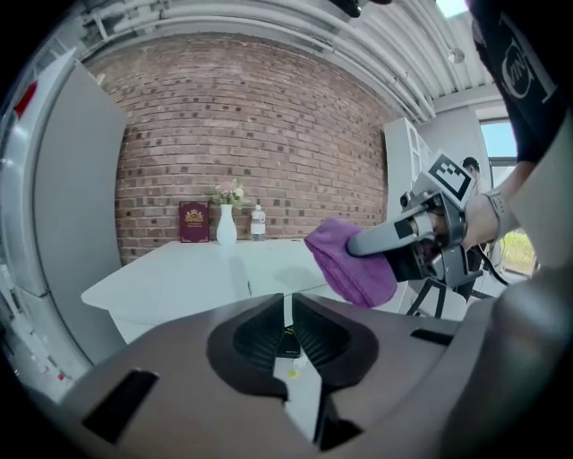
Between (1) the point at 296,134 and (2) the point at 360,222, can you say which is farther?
(2) the point at 360,222

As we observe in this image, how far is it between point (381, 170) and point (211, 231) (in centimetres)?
163.9

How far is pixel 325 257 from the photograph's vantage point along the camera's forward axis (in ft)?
0.56

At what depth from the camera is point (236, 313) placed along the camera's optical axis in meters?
0.07

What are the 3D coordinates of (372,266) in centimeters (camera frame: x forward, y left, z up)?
(15.0, -10.8, -4.9)

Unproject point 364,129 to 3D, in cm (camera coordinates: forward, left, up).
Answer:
(104.7, -78.0, 97.1)

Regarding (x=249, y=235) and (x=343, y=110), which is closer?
(x=249, y=235)

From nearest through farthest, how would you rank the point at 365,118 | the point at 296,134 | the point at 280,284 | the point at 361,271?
the point at 361,271
the point at 280,284
the point at 296,134
the point at 365,118

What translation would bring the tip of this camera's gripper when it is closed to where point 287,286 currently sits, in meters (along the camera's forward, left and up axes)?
(0.210, 0.003, -0.092)

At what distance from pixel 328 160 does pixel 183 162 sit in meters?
0.97

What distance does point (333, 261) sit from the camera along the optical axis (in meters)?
0.17

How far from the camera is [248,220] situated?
796mm

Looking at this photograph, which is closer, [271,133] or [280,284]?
[280,284]

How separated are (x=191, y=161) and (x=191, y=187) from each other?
0.15 meters

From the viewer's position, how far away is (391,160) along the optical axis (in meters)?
1.07

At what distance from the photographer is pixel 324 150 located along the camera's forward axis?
917 millimetres

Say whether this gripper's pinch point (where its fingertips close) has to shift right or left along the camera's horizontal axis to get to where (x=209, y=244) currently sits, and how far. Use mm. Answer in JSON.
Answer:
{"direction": "left", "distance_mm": 410}

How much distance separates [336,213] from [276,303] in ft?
3.38

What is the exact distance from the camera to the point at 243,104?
67.0cm

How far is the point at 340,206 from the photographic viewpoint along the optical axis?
3.388 feet

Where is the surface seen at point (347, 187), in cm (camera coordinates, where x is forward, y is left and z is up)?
(103.8, -51.3, 33.2)

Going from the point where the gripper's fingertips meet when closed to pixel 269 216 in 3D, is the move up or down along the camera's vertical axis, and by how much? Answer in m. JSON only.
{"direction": "up", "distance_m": 0.125}

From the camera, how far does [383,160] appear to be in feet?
3.89

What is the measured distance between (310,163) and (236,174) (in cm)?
50.4

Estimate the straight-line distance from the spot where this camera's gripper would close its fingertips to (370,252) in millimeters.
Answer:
102

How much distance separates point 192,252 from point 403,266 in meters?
0.68

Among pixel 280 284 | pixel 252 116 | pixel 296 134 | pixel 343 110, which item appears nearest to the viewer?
pixel 280 284
